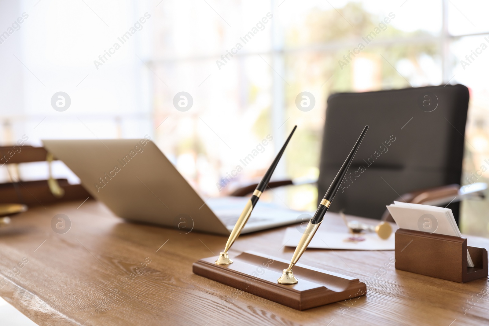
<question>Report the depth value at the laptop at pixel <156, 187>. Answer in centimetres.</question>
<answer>Roughly 96.2 centimetres</answer>
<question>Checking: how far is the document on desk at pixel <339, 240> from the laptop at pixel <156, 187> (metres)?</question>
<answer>Roughly 0.263 metres</answer>
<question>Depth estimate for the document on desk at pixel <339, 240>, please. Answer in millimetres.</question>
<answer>Roughly 906 millimetres</answer>
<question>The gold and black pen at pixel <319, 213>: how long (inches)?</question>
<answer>Roughly 7.0 inches</answer>
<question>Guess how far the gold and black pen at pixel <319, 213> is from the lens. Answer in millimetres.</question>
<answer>Roughly 685 millimetres</answer>
